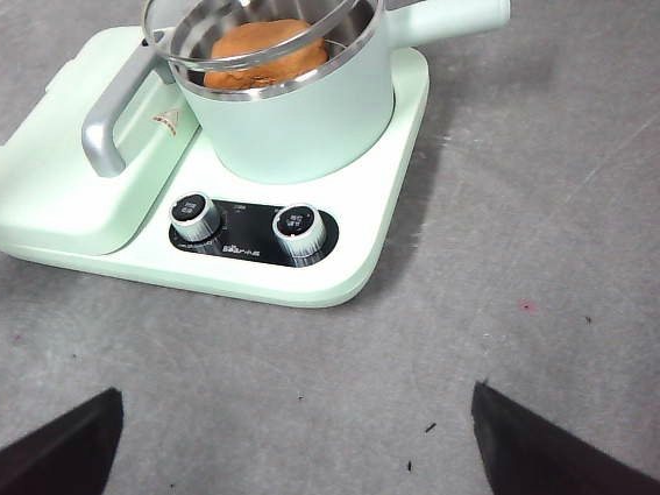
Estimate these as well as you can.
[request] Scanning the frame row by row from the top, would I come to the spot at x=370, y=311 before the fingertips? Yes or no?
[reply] Yes.
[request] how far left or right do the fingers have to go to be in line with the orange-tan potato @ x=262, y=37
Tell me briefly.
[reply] 0.024m left or so.
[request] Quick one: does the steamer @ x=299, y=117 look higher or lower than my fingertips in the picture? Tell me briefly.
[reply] The steamer @ x=299, y=117 is higher in the picture.
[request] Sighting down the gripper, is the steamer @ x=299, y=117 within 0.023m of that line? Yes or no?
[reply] No
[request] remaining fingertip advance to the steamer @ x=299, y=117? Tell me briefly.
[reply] Around 0.257m forward.
